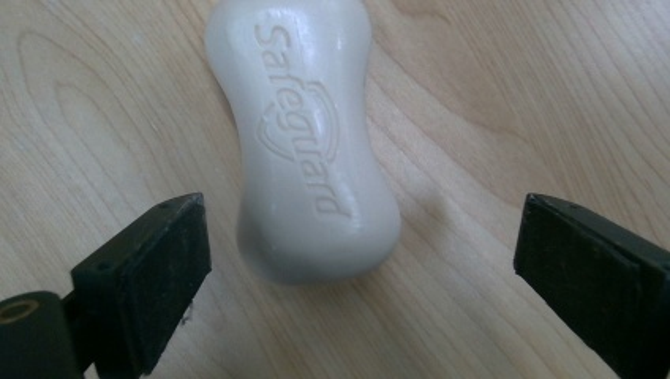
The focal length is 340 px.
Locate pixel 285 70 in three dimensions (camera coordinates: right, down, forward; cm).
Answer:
(-1.3, -3.2, 9.4)

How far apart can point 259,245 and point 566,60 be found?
13.0 cm

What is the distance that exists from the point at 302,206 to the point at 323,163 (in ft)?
0.042

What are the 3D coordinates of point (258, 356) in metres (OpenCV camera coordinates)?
(-0.027, 0.060, 0.123)

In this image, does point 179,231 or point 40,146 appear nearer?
point 179,231

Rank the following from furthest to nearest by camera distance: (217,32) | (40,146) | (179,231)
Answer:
(40,146) > (217,32) > (179,231)

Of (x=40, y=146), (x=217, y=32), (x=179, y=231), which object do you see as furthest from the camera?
(x=40, y=146)

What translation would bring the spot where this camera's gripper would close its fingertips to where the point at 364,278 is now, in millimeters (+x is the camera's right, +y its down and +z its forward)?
(2, 26, 13)

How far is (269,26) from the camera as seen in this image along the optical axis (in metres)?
0.093

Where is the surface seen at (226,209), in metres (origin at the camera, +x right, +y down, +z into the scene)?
(-0.038, 0.007, 0.123)

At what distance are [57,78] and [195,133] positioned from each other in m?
0.052

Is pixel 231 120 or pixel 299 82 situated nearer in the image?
pixel 299 82

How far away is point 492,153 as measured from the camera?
127mm

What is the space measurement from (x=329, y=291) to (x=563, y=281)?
0.242ft

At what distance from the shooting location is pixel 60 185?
0.394ft

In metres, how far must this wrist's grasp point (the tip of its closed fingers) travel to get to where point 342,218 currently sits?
0.019

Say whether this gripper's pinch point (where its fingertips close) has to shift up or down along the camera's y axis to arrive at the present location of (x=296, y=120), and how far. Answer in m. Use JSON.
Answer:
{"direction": "up", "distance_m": 0.025}

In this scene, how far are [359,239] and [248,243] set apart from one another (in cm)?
3.2

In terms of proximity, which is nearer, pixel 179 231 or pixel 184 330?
pixel 179 231

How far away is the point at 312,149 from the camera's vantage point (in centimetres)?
9.4

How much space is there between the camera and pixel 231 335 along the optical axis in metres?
0.123

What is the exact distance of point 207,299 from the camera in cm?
12.3

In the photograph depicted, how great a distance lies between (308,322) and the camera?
12.4 centimetres

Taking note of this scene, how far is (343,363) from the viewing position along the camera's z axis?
0.125 meters

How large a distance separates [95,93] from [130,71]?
1.4cm

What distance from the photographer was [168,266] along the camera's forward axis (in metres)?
0.071

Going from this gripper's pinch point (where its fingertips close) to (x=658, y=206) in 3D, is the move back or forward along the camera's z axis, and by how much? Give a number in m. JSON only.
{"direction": "forward", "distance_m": 0.018}
